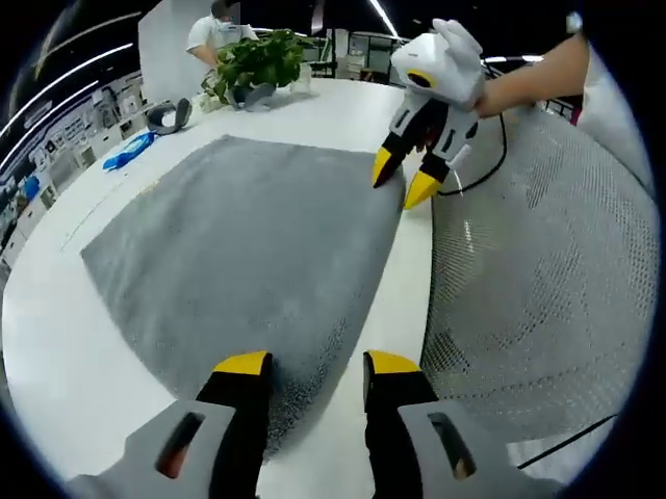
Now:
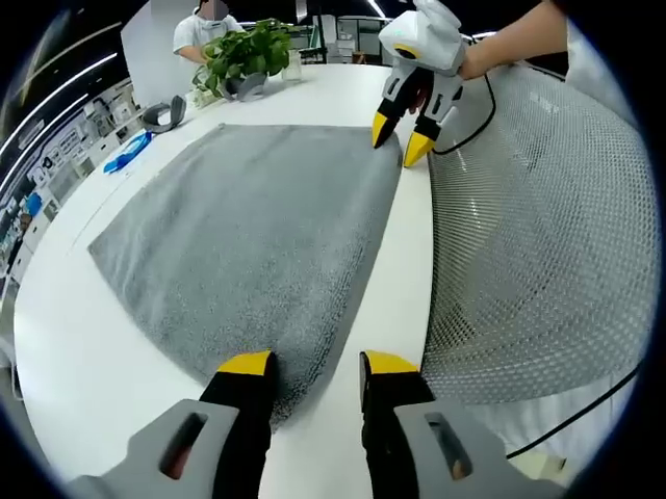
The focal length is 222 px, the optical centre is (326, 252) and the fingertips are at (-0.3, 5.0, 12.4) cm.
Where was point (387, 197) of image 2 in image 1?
[387, 236]
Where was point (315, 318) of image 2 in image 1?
[315, 343]
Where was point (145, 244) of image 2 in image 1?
[141, 255]
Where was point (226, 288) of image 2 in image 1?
[224, 314]
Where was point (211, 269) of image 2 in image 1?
[209, 292]
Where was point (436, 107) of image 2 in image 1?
[447, 144]
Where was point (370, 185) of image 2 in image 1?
[373, 219]
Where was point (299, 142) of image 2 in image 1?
[303, 164]
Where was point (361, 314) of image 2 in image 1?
[360, 343]
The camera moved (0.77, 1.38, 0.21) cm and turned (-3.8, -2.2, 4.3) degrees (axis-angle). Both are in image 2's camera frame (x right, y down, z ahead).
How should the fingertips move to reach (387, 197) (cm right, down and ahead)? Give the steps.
In image 1: (387, 236)
Lens distortion: too large to triangulate
Estimated depth ≈ 20.6 cm
Right of the camera ≈ 6.0 cm
Down from the camera ≈ -5.5 cm
Offset = (right, down, depth) − fingertips = (6.0, -5.5, 20.6) − (-0.3, 5.0, 12.4) = (6.3, -10.5, 8.2) cm
Is that point where the fingertips would close? no
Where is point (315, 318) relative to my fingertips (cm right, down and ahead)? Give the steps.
In image 1: (315, 343)
Lens distortion: too large to triangulate
Estimated depth ≈ 13.7 cm
Right of the camera = (x − centre x) × depth ÷ focal length = (315 − 326) × 13.7 ÷ 222 = -0.7 cm
Down from the camera = (y − centre y) × depth ÷ focal length = (318 − 252) × 13.7 ÷ 222 = 4.1 cm
Offset = (right, down, depth) − fingertips = (-0.7, 4.1, 13.7) − (-0.3, 5.0, 12.4) = (-0.4, -0.9, 1.3) cm
Is that point where the fingertips would close? maybe
